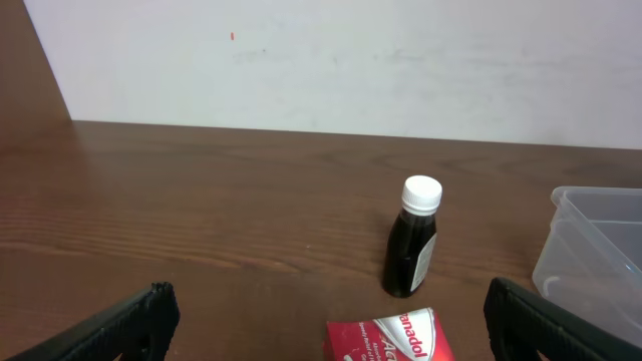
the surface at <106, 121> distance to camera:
649mm
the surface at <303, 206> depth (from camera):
421mm
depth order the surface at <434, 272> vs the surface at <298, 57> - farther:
the surface at <298, 57>
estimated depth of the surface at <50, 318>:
275mm
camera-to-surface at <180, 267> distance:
328mm
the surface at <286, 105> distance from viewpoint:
588mm
